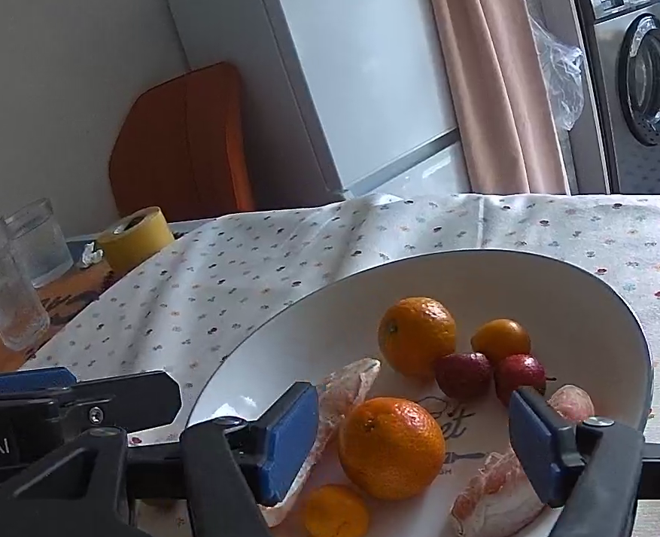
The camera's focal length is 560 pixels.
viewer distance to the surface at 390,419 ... 20.7 cm
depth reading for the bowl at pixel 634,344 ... 19.5 cm
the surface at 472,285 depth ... 29.1 cm
